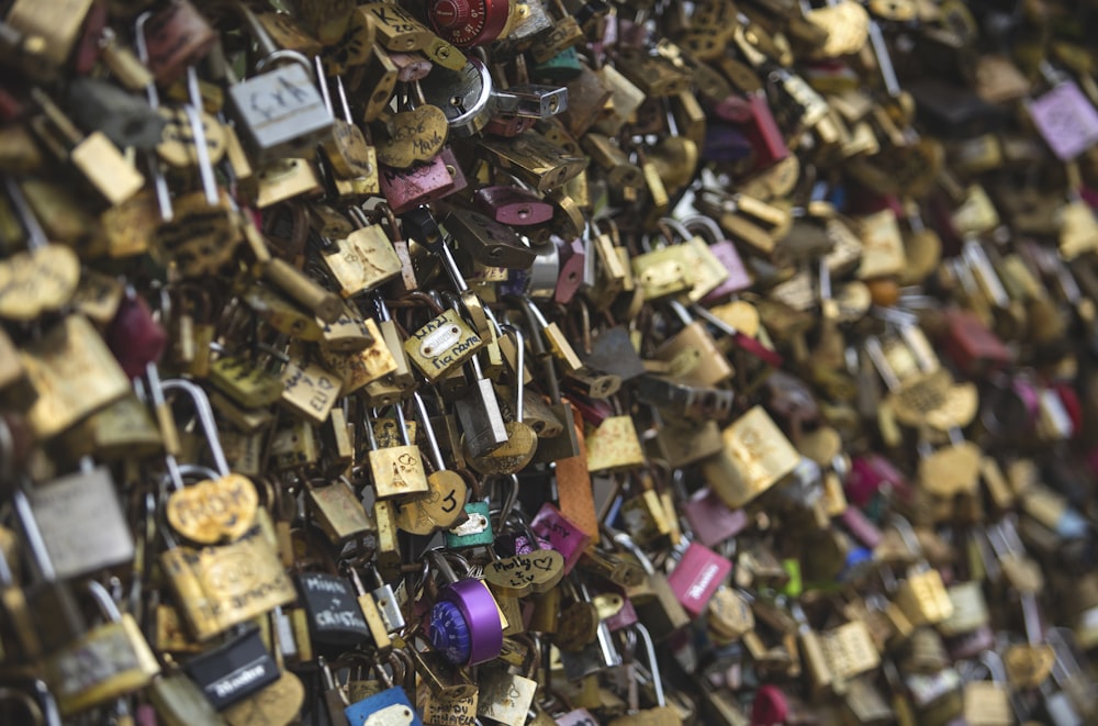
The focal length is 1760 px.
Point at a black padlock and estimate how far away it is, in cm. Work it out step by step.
Position in the image: (234, 669)
Endpoints: (198, 683), (271, 656)
Size in the image = √((271 - 198)² + (683 - 656)²) = 78 px
Actual size ≈ 3.4 cm
Depth = focal length × actual size / size in the image = 1760 × 3.4 / 78 = 76.7 cm
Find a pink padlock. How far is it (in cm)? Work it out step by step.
Position in the image: (721, 256)
Endpoints: (701, 215), (737, 291)
Size in the image = √((737 - 701)² + (291 - 215)²) = 84 px
Actual size ≈ 5.1 cm
Depth = focal length × actual size / size in the image = 1760 × 5.1 / 84 = 106.9 cm
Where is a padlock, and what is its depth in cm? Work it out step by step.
Position in the image: (513, 427)
Endpoints: (503, 473), (521, 332)
Size in the image = √((521 - 503)² + (473 - 332)²) = 142 px
Actual size ≈ 7.2 cm
Depth = focal length × actual size / size in the image = 1760 × 7.2 / 142 = 89.2 cm
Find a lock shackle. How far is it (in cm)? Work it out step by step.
Position in the image: (201, 144)
Endpoints: (187, 69), (212, 205)
Size in the image = √((212 - 187)² + (205 - 69)²) = 138 px
Actual size ≈ 6.0 cm
Depth = focal length × actual size / size in the image = 1760 × 6.0 / 138 = 76.5 cm
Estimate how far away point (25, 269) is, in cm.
70.7
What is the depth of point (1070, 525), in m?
1.389
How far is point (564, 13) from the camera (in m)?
0.941
